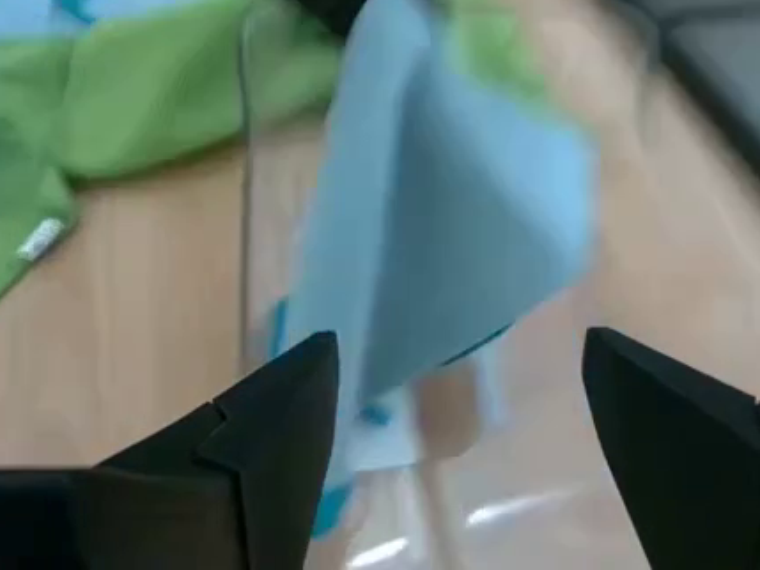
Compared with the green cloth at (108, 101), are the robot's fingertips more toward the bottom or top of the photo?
bottom

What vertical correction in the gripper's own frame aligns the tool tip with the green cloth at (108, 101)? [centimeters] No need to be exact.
3 cm up

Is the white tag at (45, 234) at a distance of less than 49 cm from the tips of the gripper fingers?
yes

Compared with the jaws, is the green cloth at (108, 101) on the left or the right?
left

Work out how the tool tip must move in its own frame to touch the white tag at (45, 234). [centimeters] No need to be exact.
18 cm left, 3 cm down and 16 cm forward

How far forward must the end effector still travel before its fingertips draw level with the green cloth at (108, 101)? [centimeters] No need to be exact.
roughly 21 cm

